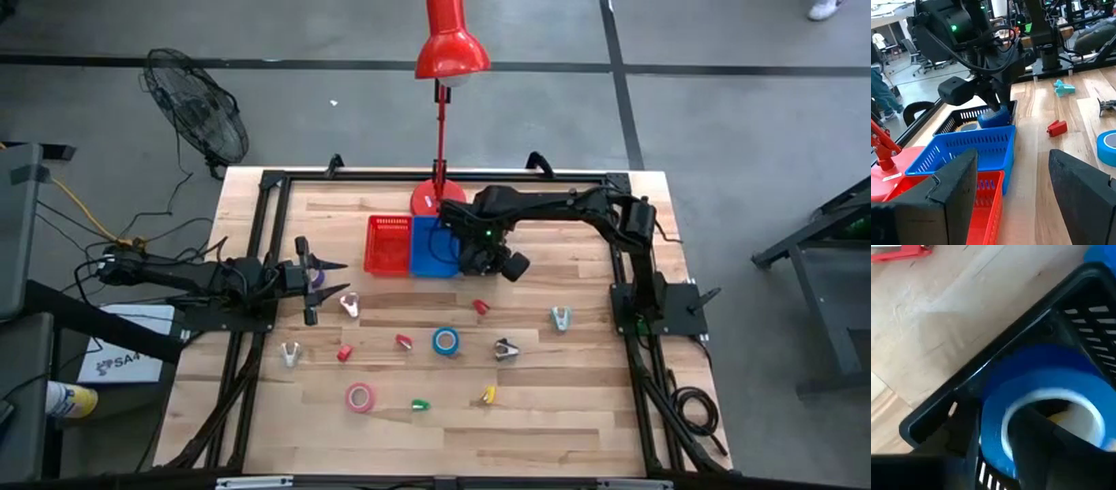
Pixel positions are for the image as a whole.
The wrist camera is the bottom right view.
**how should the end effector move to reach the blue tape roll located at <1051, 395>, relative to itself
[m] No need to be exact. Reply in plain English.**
0.02 m to the right, 0.02 m up and 0.02 m back in the hand's frame.

